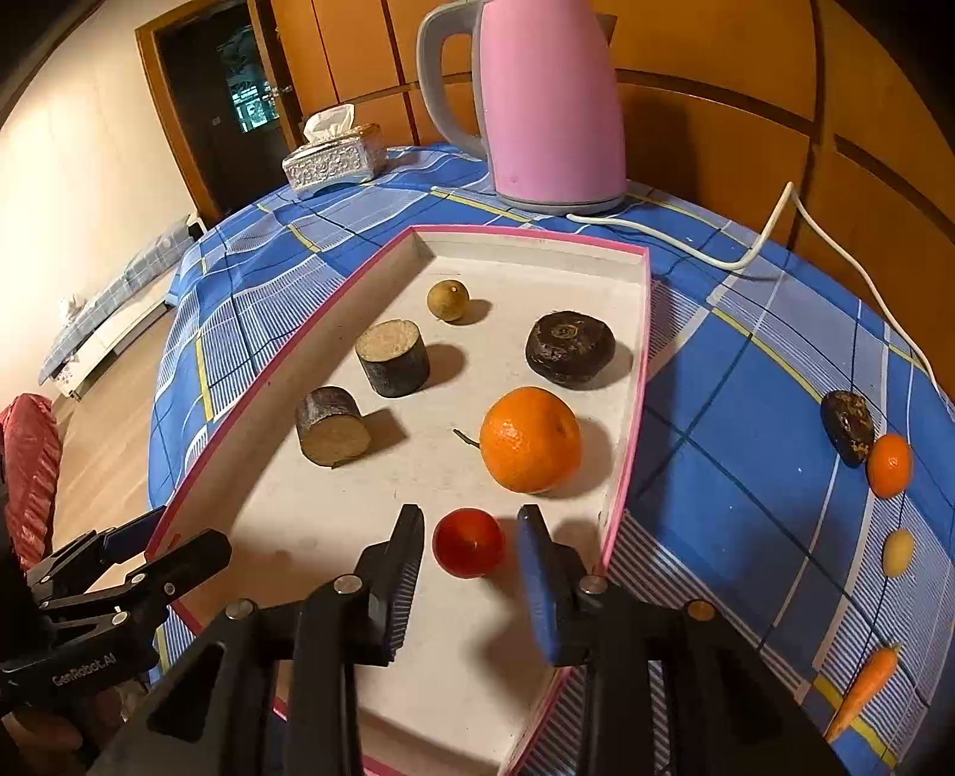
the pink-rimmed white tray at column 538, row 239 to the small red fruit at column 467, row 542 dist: 21.2 cm
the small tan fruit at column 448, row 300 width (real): 2.6 cm
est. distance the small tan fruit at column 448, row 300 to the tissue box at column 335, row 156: 52.2 cm
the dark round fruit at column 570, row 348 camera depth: 16.7 cm
